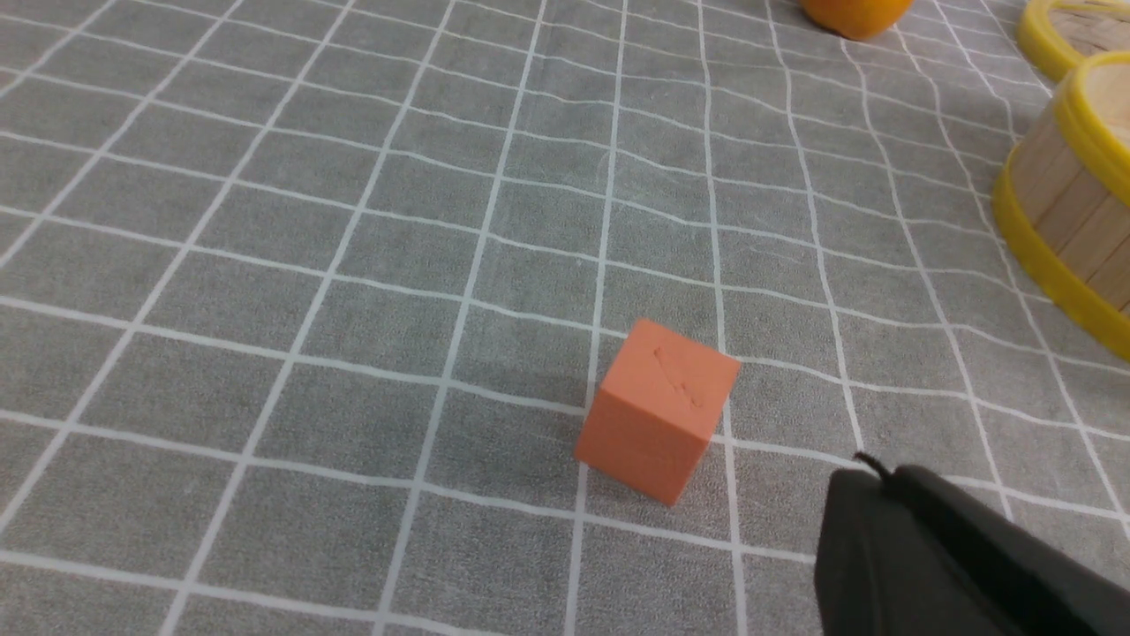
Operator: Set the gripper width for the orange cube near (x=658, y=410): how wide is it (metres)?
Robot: It's about 0.034 m across.
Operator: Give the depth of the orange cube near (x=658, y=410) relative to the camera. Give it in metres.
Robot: The orange cube near (x=658, y=410) sits about 0.223 m away.
